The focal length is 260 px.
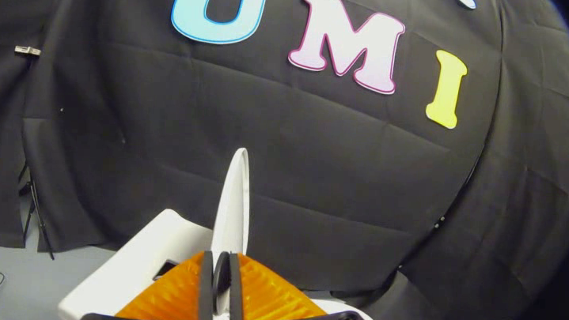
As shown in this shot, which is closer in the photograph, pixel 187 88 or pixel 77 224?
pixel 187 88

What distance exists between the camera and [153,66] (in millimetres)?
711

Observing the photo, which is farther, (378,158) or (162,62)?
(378,158)

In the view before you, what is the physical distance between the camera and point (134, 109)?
749 millimetres

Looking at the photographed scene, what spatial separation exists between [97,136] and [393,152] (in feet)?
3.619

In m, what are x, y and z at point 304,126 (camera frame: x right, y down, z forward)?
(0.065, -0.120, 0.810)

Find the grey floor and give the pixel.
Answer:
[27, 297]

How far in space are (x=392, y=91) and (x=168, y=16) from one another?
2.658 feet

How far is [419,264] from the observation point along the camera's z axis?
1028 millimetres

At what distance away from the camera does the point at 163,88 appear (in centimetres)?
74.1

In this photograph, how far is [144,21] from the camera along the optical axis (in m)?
0.651

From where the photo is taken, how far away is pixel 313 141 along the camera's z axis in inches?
32.54

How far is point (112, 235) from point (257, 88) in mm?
1015

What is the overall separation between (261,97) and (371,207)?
0.606m

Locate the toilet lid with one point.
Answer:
(233, 202)

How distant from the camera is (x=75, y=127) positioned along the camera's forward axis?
2.478 feet

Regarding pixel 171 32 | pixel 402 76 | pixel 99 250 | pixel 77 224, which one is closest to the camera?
pixel 171 32

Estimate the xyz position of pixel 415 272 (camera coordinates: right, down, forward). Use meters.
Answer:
(0.703, 0.648, 1.030)

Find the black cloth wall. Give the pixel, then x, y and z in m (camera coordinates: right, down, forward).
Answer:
(185, 123), at (-0.323, -0.137, 0.787)

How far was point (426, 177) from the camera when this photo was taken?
894mm
